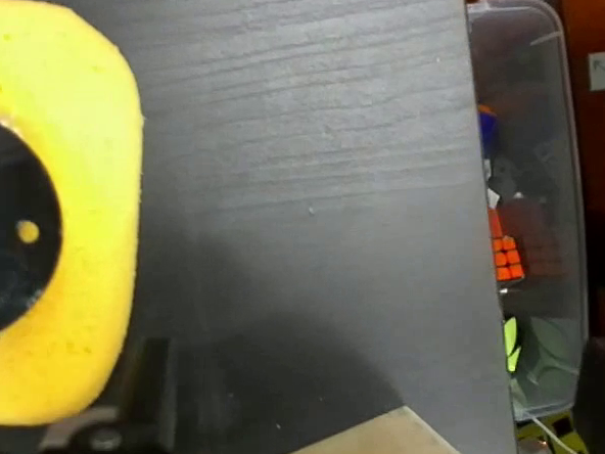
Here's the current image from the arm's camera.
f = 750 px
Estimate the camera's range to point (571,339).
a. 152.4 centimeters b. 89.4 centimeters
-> b. 89.4 centimeters
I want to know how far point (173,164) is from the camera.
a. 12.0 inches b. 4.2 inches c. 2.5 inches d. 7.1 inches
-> a. 12.0 inches
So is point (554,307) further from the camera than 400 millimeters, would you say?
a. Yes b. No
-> a. Yes
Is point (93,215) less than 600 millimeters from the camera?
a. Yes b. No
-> a. Yes
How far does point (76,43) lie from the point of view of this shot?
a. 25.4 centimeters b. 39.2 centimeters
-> a. 25.4 centimeters
